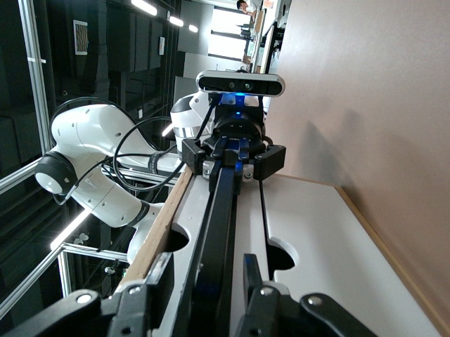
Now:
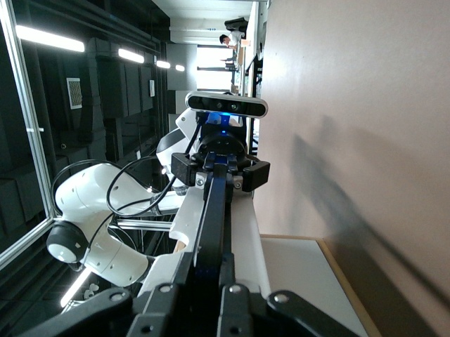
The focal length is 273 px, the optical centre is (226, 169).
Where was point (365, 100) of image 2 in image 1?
[435, 14]
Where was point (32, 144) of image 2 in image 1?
[33, 79]
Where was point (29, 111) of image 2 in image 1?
[32, 42]
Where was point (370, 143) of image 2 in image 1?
[430, 65]
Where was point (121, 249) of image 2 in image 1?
[114, 189]
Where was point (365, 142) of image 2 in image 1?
[422, 66]
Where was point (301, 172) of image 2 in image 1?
[322, 123]
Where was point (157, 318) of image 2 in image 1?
on the gripper
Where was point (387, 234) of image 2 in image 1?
[438, 163]
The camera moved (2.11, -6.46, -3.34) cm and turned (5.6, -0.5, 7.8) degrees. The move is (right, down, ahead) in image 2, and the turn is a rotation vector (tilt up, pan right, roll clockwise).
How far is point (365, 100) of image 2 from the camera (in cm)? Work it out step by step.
In image 1: (435, 14)
Lens distortion: small
Corrected for the turn = (435, 14) rotated by (-5.6, 0.5, -7.8) degrees = (407, 21)
Parallax in y = 21 - 100 = -79 px
Pixels from centre = 21 - 169 = -148 px
Depth = (focal length × move down - pixels from centre × move ahead) / parallax = (273 × (-6.46) - (-148) × (-3.34)) / (-79) = (-1763.58 - 494.32) / (-79) = -2257.9 / (-79) = 28.6 cm
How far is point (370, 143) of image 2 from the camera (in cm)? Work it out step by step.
In image 1: (430, 65)
Lens distortion: small
Corrected for the turn = (430, 65) rotated by (-5.6, 0.5, -7.8) degrees = (412, 68)
Parallax in y = 68 - 143 = -75 px
Pixels from centre = 68 - 169 = -101 px
Depth = (focal length × move down - pixels from centre × move ahead) / parallax = (273 × (-6.46) - (-101) × (-3.34)) / (-75) = (-1763.58 - 337.34) / (-75) = -2100.92 / (-75) = 28.0 cm
